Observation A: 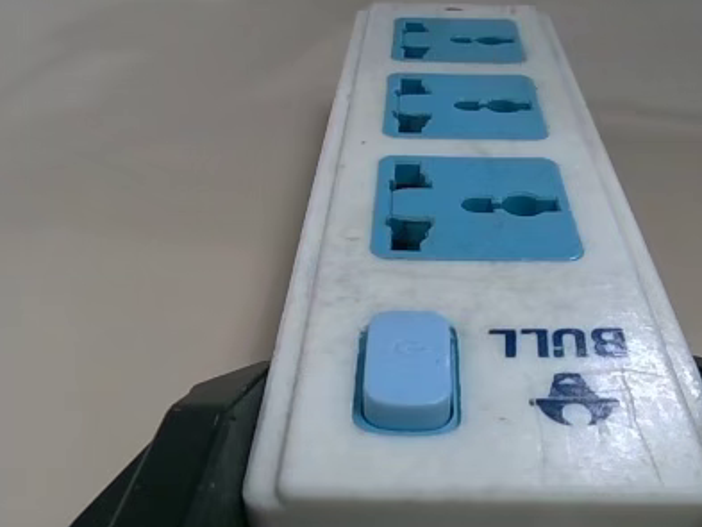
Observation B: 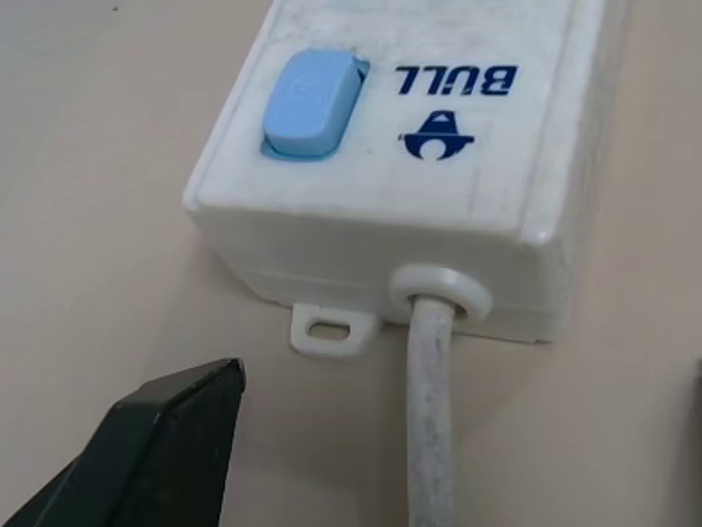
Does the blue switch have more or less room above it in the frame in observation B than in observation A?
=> Less.
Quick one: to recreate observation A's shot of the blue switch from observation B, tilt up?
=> Yes.
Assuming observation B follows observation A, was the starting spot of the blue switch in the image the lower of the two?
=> Yes.
